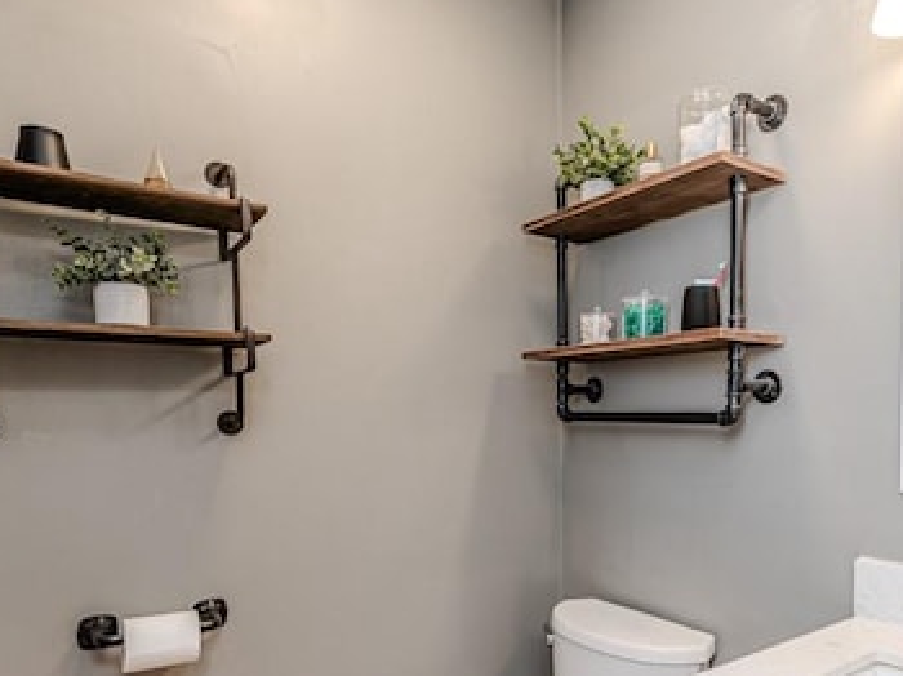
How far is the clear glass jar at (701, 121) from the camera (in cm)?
146.3
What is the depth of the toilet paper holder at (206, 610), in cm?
128.7
